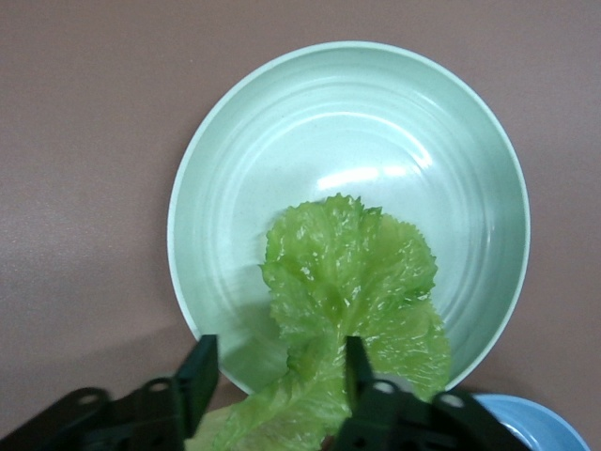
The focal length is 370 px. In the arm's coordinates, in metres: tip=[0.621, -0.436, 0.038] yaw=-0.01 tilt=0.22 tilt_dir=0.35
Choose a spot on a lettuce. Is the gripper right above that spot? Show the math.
Lettuce: pixel (351, 292)
Going straight down, the gripper lands at: (271, 344)
Offset right in the image ≈ 0.038 m
Offset up in the image ≈ 0.030 m
Image right, in the arm's axes = (cos(yaw), sin(yaw)) = (cos(-0.01), sin(-0.01)) = (1.000, -0.010)
Image up, in the arm's axes = (-sin(yaw), cos(yaw)) = (0.010, 1.000)
Move = offset right × image right + offset up × image up = 0.038 × (1.000, -0.010) + 0.030 × (0.010, 1.000) = (0.038, 0.030) m
New position = tip + move = (0.621, -0.436) + (0.038, 0.030) = (0.659, -0.406) m
Length of the move = √(0.038² + 0.030²) = 0.048 m
Lined up (within 0.02 m)? 0.048 ≥ 0.02, so no
